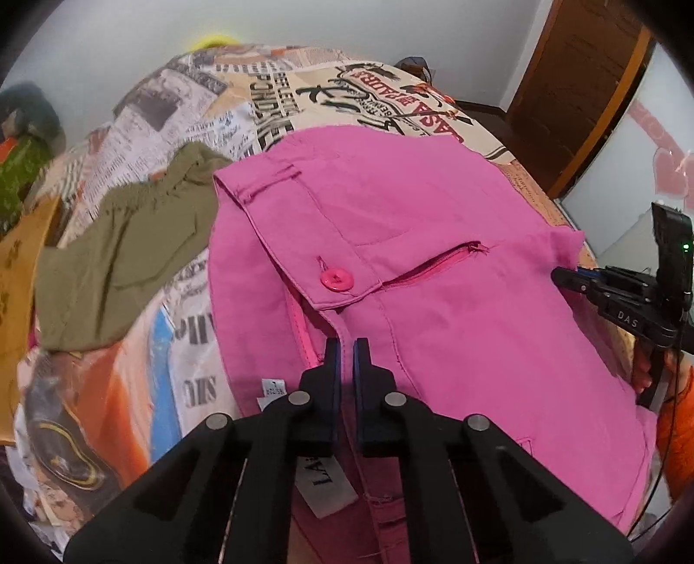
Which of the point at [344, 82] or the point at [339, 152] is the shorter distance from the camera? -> point at [339, 152]
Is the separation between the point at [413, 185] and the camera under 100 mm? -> no
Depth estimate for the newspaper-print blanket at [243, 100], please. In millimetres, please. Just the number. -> 326
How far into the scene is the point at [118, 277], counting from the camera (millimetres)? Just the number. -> 205
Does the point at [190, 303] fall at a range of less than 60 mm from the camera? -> no
